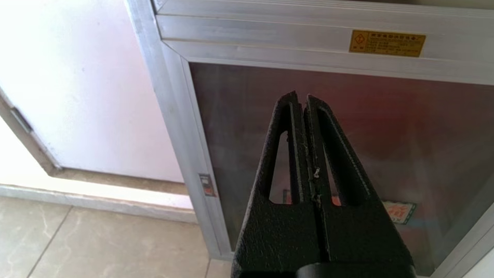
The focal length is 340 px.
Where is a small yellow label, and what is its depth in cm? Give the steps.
Location: (370, 41)
Endpoints: (350, 40), (422, 46)
Size in pixels = sqrt((422 - 350)**2 + (46 - 40)**2) = 72 px
Physical size ~ 8.4 cm
Distance from the camera = focal length * physical size / size in pixels = 340 * 8.4 / 72 = 39.7 cm
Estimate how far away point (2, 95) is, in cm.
93.6
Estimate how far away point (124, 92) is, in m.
0.848
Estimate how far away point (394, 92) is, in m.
0.452
